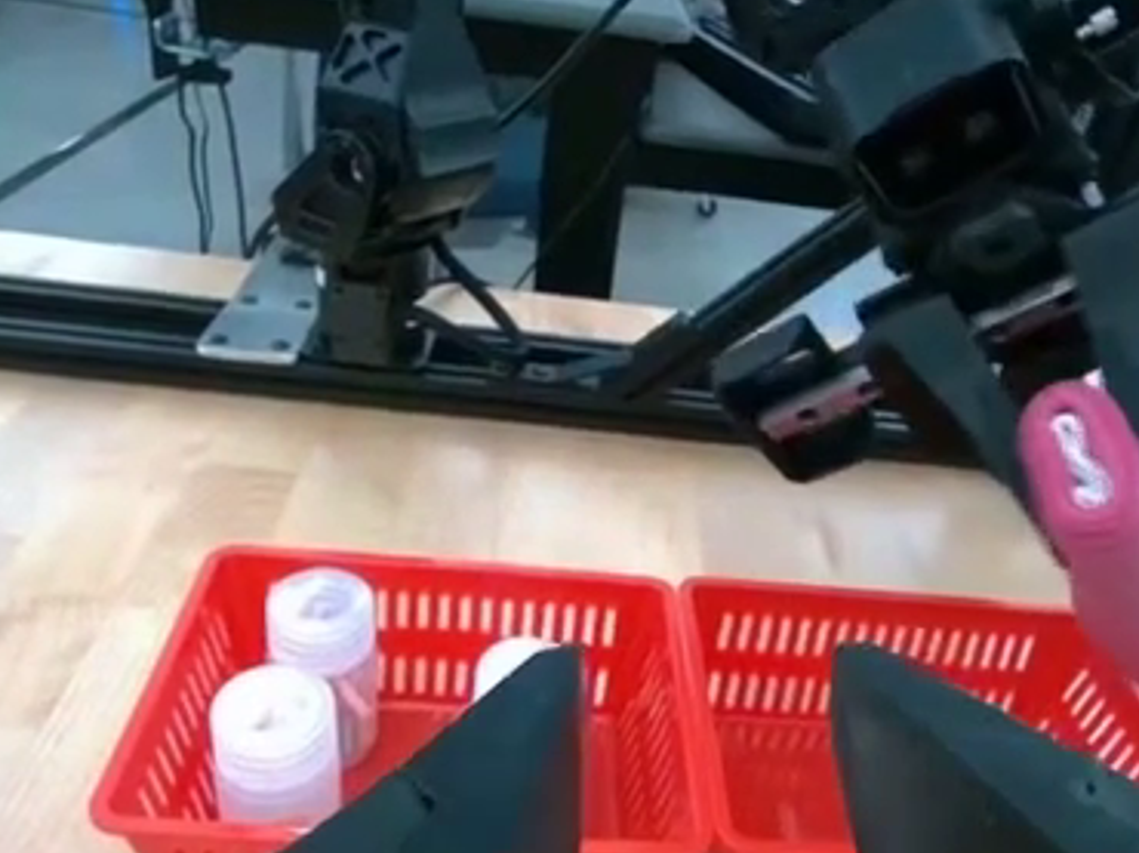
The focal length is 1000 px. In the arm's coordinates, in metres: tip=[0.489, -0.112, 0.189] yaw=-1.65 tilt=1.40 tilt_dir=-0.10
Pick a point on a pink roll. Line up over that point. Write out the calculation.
Pink roll: at (1122, 525)
Spot straight below the gripper: below the image
Gap right in the image ≈ 0.099 m
Gap up in the image ≈ 0.092 m
Image right, in the arm's axes = (cos(yaw), sin(yaw)) = (cos(-1.65), sin(-1.65)) = (-0.079, -0.997)
Image up, in the arm's axes = (-sin(yaw), cos(yaw)) = (0.997, -0.079)
Move = gap right · image right + gap up · image up = 0.099 · (-0.079, -0.997) + 0.092 · (0.997, -0.079) = (0.084, -0.106) m
Goal = tip + move = (0.489, -0.112) + (0.084, -0.106) = (0.573, -0.218) m
Length of the move = √(0.084² + (-0.106)²) = 0.135 m
Lined up before moving (within 0.02 m)? 0.135 ≥ 0.02, so no
